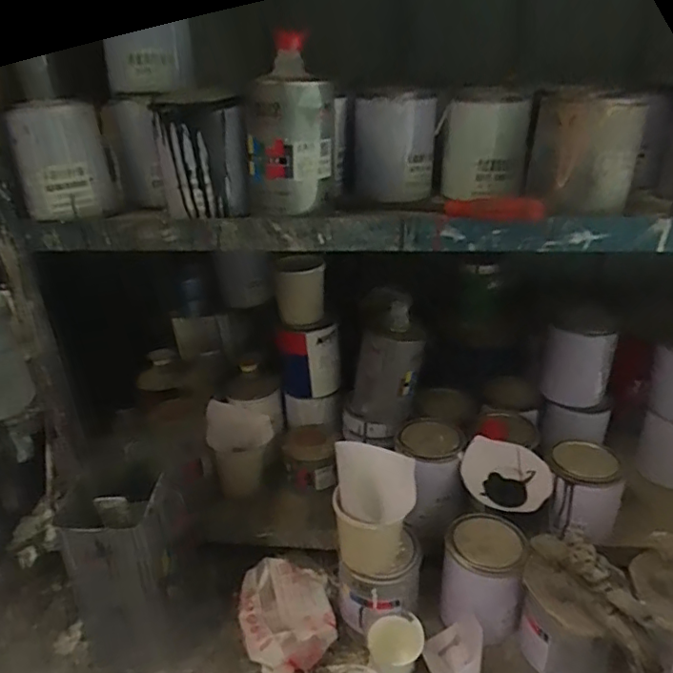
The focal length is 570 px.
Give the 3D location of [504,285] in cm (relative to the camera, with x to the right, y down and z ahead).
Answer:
(29.9, -9.1, 101.3)

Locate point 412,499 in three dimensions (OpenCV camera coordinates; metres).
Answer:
(0.089, 0.190, 0.667)

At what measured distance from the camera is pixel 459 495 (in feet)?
2.770

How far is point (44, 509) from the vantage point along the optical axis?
735 millimetres

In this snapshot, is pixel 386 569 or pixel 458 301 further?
pixel 458 301

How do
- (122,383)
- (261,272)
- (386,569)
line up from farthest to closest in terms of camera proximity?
(122,383) → (261,272) → (386,569)

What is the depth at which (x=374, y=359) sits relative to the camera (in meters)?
0.878

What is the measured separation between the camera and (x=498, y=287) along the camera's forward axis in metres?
1.013

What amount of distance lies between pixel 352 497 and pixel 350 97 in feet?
1.704

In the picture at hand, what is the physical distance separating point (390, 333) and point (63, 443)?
0.488m

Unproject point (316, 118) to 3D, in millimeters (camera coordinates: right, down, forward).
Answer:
(-22, -233, 609)

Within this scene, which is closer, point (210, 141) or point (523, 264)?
point (210, 141)

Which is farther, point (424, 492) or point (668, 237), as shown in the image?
point (424, 492)

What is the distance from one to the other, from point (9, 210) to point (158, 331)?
0.522 m

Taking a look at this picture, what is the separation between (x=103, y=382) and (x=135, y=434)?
19.01 inches

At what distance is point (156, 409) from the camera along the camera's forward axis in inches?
34.82

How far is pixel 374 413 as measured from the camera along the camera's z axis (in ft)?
2.970

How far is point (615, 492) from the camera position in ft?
2.556

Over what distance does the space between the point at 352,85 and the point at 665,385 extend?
630 millimetres

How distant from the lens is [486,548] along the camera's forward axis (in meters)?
0.725

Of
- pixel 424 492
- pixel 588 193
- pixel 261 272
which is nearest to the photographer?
pixel 588 193

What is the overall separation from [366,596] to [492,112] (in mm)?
627

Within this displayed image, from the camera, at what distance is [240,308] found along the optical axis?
3.366 feet
